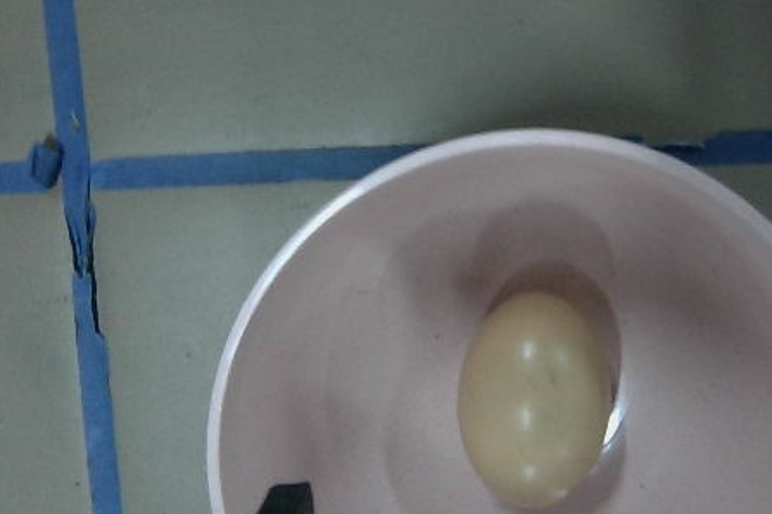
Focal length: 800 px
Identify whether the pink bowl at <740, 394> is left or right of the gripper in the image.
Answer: It's right for the pink bowl at <740, 394>.
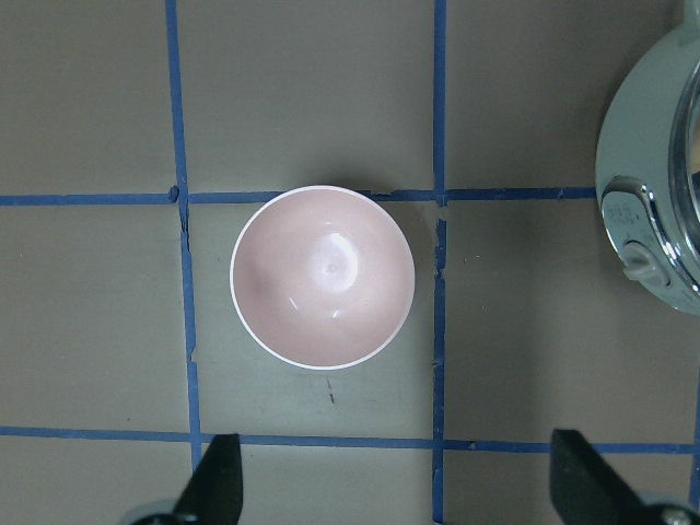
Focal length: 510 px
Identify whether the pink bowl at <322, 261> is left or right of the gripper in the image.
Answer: It's left for the pink bowl at <322, 261>.
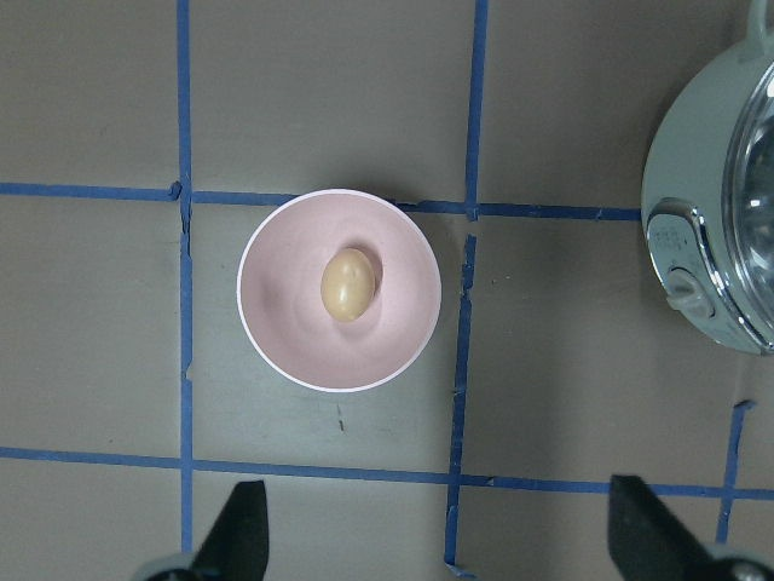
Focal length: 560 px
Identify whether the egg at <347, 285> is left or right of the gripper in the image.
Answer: It's left for the egg at <347, 285>.
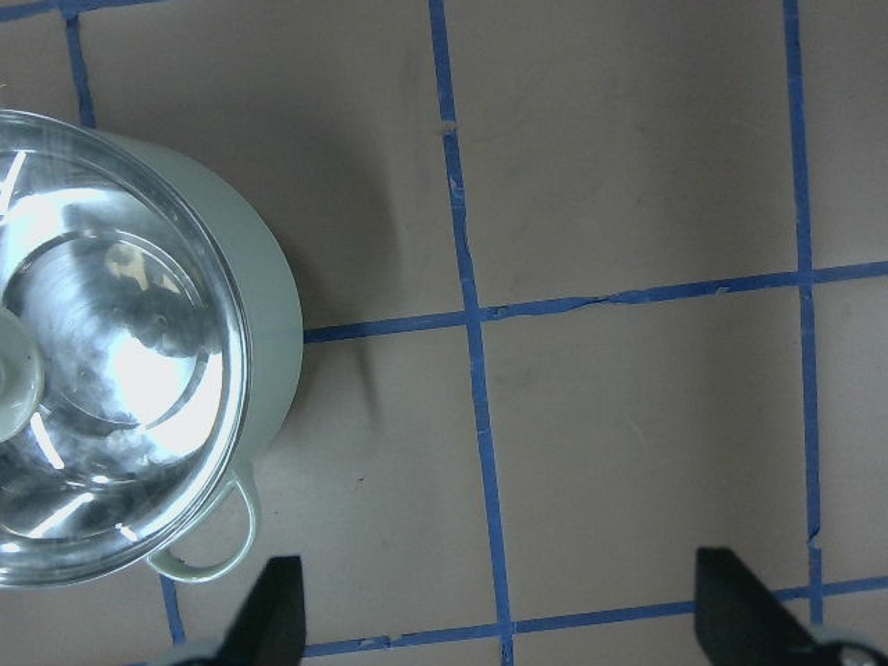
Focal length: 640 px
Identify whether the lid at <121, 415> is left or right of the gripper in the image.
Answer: It's left for the lid at <121, 415>.
